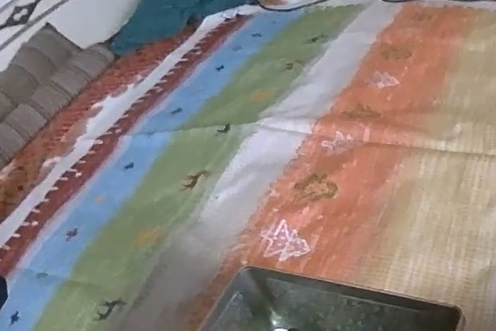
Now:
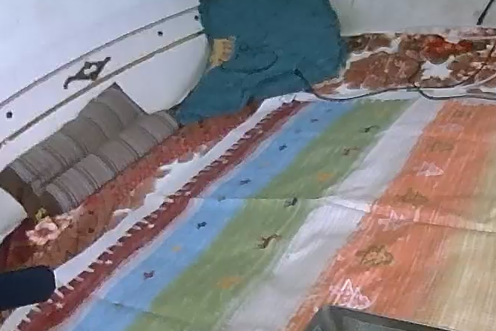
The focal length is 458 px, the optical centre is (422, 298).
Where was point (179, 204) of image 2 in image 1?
[108, 145]
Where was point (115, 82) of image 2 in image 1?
[47, 21]
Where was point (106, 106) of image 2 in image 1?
[36, 50]
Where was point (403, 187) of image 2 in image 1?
[351, 102]
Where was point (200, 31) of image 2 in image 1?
out of view
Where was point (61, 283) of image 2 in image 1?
out of view
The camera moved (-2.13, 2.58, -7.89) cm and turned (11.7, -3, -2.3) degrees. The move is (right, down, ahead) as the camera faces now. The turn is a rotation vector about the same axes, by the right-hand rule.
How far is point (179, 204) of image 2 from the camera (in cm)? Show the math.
Match in image 1: (108, 145)
Lens distortion: too large to triangulate
Estimated depth ≈ 61.8 cm
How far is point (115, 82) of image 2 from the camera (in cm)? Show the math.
Match in image 1: (47, 21)
Lens distortion: too large to triangulate
Estimated depth ≈ 84.3 cm
